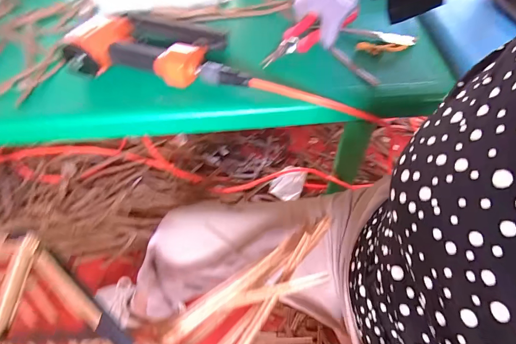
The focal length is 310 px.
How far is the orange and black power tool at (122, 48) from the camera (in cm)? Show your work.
Edges: (62, 52), (251, 77)
Physical size parallel to the image plane ≈ 29.9 cm
Size in the image = √((251 − 62)² + (77 − 52)²) = 191 px
Distance from the camera = focal length × physical size / size in the image = 310 × 29.9 / 191 = 48.5 cm
